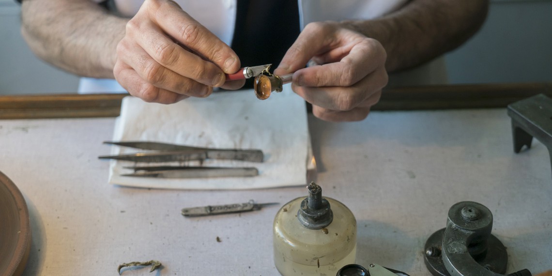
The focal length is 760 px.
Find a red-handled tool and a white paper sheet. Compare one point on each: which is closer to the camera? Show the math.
Red-handled tool: at (248, 72), depth ≈ 61.7 cm
White paper sheet: at (222, 133), depth ≈ 74.0 cm
Comparison: 61.7 < 74.0
Answer: red-handled tool
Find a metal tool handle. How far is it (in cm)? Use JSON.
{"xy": [219, 209], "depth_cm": 66.2}
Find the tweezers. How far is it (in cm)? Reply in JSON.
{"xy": [182, 153], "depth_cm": 71.1}
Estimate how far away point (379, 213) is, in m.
0.659
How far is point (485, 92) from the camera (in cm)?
77.4
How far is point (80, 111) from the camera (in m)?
0.774
